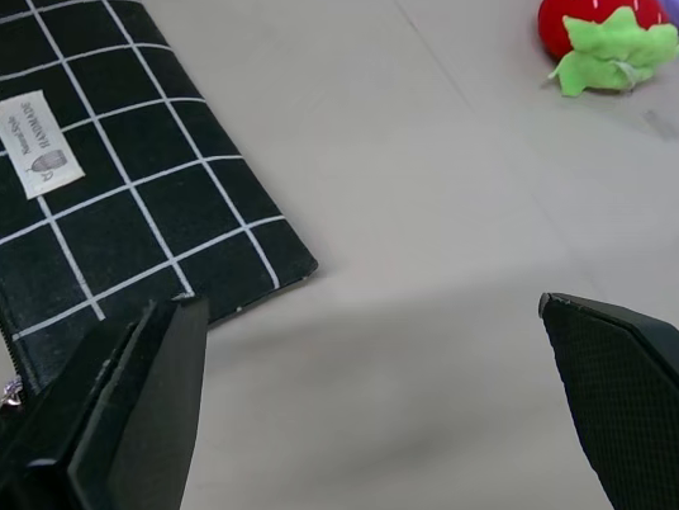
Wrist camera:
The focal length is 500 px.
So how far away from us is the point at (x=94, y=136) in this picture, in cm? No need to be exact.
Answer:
Approximately 22 centimeters.
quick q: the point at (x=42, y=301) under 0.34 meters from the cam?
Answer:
Yes.
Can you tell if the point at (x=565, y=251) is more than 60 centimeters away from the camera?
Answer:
No.
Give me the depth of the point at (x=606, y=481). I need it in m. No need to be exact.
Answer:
Approximately 0.08 meters.
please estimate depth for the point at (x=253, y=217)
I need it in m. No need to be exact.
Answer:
Approximately 0.23 meters.
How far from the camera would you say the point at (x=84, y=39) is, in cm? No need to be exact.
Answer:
Approximately 25 centimeters.
